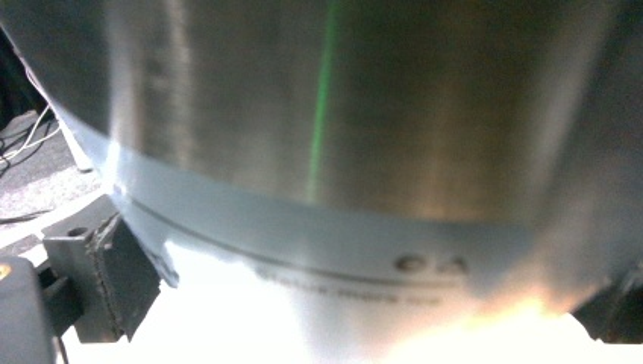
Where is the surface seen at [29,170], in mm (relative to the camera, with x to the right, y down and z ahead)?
(-1334, -53, 1490)

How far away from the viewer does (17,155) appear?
1.550 m

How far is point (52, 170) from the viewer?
4.910ft

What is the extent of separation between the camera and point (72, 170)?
1.501 meters

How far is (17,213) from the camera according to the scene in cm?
131.2

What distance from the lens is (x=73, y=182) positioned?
4.748ft

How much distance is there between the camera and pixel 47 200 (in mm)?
1368

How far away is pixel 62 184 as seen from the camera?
4.726 feet

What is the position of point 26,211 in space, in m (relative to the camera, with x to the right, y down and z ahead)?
(-1.194, 0.118, 1.320)

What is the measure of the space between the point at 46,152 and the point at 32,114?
1.213ft

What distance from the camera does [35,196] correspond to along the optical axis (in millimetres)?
1382

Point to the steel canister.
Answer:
[341, 114]
